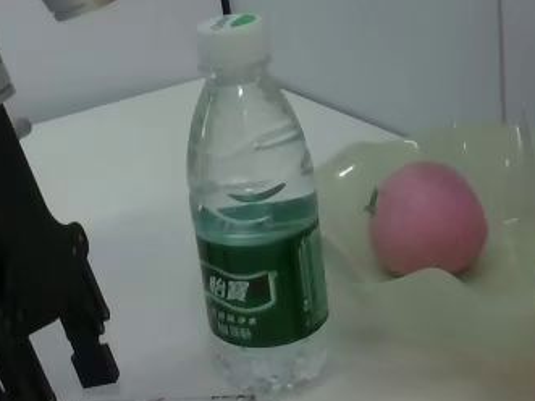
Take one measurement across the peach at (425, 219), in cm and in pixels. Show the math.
True size ~ 6.2 cm
Edges: (370, 219), (485, 219)
Size in pixels = 485 - 370 = 115 px
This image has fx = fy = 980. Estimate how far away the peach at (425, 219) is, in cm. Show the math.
Depth = focal length * true size / size in pixels = 980 * 6.2 / 115 = 52.8 cm
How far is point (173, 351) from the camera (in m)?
0.52
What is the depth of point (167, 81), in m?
0.99
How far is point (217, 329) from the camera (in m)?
0.47
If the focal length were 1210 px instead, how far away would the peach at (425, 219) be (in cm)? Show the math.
Depth = focal length * true size / size in pixels = 1210 * 6.2 / 115 = 65.2 cm
